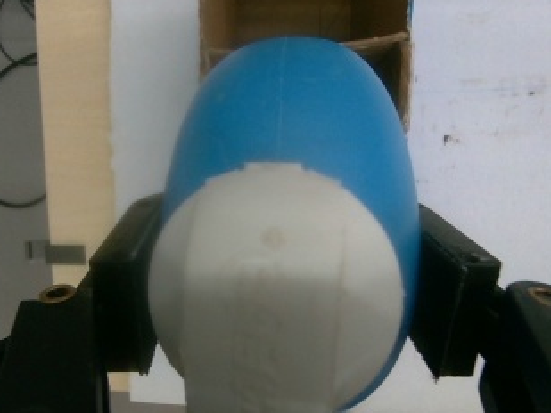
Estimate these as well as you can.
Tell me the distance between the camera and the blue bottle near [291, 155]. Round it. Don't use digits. Seven centimetres
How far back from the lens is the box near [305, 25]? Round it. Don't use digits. Thirty-four centimetres
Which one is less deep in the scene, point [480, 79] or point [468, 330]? Point [468, 330]
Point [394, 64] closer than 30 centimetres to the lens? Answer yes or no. Yes
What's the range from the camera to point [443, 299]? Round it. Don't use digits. Eight centimetres
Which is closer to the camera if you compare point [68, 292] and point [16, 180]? Point [68, 292]
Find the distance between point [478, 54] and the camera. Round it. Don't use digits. Thirty-four centimetres
